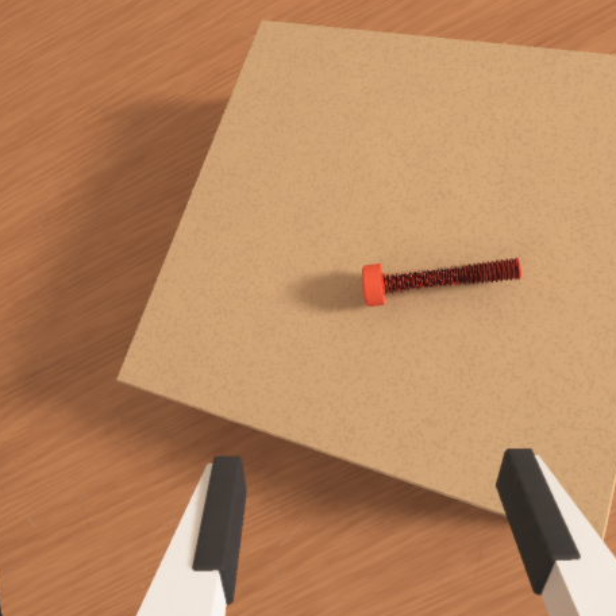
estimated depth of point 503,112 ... 20.2 centimetres
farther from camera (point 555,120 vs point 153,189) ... point 153,189
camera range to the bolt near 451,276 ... 17.7 centimetres
